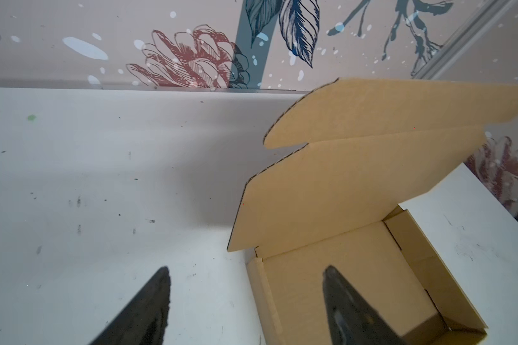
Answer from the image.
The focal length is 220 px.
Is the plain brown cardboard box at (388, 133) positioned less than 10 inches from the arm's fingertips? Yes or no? yes
